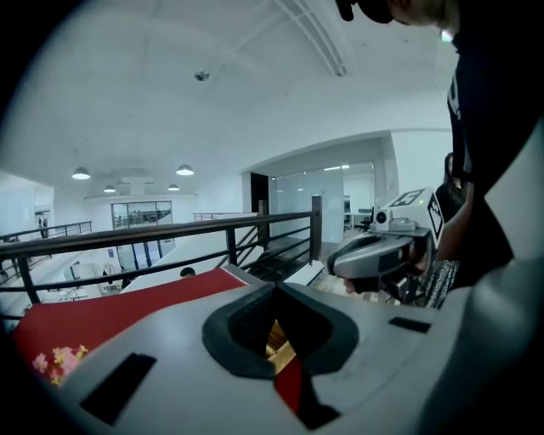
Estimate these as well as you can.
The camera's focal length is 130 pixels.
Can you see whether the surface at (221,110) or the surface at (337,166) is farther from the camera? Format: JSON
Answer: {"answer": "surface at (337,166)"}
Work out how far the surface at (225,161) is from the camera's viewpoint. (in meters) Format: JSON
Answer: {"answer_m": 3.72}
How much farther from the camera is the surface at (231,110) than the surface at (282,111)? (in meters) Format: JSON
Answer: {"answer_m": 0.35}
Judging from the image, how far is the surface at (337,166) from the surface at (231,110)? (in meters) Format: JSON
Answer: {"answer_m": 3.46}
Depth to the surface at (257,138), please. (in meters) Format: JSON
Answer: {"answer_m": 2.83}
